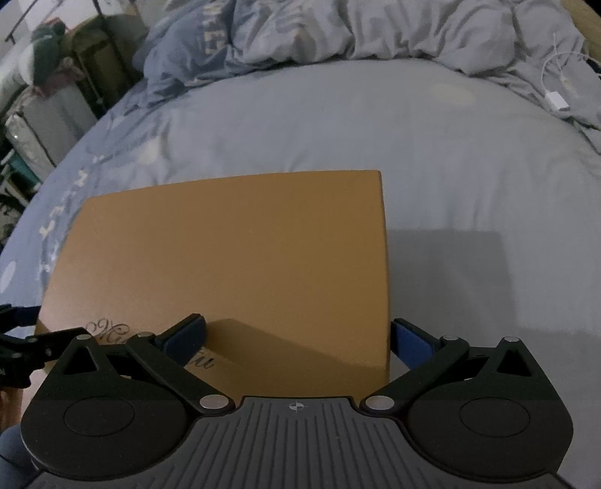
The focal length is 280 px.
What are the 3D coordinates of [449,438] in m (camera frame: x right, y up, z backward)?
(0.030, -0.037, -0.041)

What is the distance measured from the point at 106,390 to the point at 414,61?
29.75 inches

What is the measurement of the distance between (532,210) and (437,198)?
0.136 m

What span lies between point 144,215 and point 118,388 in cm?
15.0

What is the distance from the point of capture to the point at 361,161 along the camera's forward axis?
34.4cm

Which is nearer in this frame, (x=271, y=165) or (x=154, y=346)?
(x=154, y=346)

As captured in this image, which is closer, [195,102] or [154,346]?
[154,346]

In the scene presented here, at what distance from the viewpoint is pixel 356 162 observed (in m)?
0.344

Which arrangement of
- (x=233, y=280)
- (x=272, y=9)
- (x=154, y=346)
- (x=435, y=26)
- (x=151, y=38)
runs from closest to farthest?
(x=154, y=346) → (x=233, y=280) → (x=435, y=26) → (x=272, y=9) → (x=151, y=38)

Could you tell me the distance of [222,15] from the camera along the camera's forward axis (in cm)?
56.8

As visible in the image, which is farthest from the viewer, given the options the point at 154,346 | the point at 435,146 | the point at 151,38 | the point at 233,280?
the point at 151,38

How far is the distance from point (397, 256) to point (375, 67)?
49.5 cm

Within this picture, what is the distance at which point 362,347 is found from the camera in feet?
0.372

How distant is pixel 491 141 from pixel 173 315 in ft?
1.505

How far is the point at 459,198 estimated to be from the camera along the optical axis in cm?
28.7

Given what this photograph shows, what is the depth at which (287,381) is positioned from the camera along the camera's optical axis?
0.366 feet

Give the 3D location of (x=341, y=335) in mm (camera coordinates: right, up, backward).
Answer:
(18, -35, -117)

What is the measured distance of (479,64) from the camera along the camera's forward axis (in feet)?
1.411

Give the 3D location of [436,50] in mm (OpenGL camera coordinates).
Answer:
(331, 486, -492)

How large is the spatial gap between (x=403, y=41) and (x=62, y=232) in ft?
2.792

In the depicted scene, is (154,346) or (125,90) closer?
(154,346)

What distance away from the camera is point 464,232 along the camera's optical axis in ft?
0.861

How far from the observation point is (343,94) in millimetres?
458
